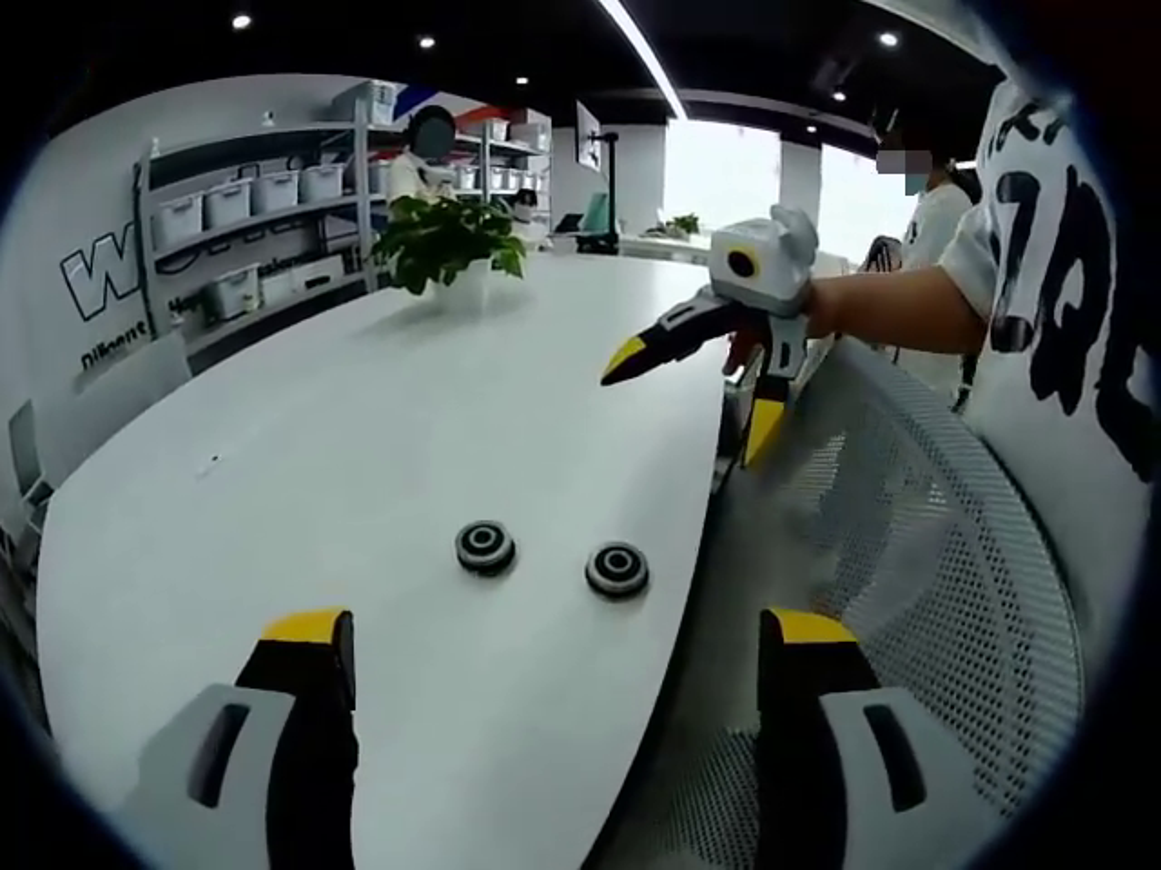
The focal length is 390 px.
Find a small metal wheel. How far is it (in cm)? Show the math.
Pixel: (619, 570)
Opposite edges: (586, 570), (646, 570)
Size in the image = 646 - 586 = 60 px
Real size ≈ 4.2 cm
Distance = focal length * real size / size in the image = 390 * 4.2 / 60 = 27.3 cm
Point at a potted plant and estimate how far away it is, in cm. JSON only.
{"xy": [445, 243], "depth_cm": 72.4}
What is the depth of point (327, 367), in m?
0.61
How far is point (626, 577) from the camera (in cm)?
24.9
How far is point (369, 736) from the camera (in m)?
0.16
